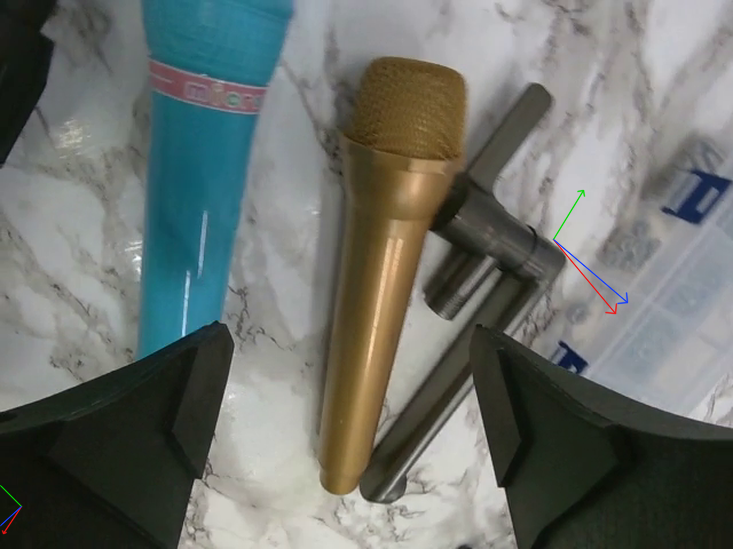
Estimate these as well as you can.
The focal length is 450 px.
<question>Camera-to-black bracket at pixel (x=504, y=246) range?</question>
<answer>approximately 22 cm</answer>
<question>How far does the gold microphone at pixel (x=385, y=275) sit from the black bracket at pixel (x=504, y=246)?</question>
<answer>approximately 6 cm</answer>
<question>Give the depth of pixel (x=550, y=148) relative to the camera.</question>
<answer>approximately 23 cm</answer>
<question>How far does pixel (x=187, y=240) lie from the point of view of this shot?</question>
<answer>approximately 16 cm</answer>
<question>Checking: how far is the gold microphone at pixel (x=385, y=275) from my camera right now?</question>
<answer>approximately 19 cm</answer>
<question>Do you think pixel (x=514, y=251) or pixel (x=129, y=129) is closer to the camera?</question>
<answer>pixel (x=129, y=129)</answer>
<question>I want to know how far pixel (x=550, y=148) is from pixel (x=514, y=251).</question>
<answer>approximately 6 cm</answer>
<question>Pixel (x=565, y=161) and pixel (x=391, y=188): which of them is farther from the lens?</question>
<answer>pixel (x=565, y=161)</answer>
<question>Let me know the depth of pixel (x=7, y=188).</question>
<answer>approximately 16 cm</answer>
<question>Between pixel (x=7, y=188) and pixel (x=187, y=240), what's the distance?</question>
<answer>approximately 7 cm</answer>
